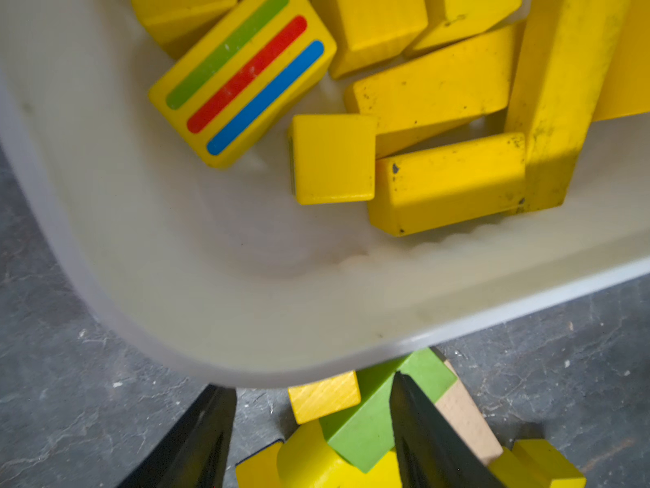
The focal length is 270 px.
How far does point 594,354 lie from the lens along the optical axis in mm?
186

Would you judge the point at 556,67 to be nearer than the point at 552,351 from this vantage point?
Yes

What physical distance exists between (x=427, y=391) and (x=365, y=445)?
3.6 centimetres

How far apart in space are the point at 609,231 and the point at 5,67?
17.3 centimetres

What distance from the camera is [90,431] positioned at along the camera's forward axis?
125 millimetres

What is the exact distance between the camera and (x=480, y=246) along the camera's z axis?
0.112m

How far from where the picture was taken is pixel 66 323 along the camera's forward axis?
11.4cm

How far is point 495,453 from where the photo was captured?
165 mm

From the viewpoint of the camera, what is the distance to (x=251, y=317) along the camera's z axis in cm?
8.6

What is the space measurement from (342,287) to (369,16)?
3.42 inches

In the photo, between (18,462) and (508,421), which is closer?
(18,462)

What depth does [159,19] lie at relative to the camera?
0.075m

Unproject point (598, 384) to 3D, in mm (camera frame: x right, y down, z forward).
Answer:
(180, 87, 193)

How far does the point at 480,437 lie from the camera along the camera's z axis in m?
0.160

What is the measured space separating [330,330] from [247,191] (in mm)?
68

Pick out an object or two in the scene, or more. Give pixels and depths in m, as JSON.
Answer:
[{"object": "green brick", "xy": [372, 421], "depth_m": 0.125}, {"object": "tan bar", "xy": [465, 417], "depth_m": 0.155}, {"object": "small yellow cube", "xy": [323, 401], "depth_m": 0.118}, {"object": "white bin", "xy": [211, 322], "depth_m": 0.077}]

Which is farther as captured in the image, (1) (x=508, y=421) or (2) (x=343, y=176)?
(1) (x=508, y=421)

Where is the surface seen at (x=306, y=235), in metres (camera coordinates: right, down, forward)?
(-0.009, -0.004, 0.126)
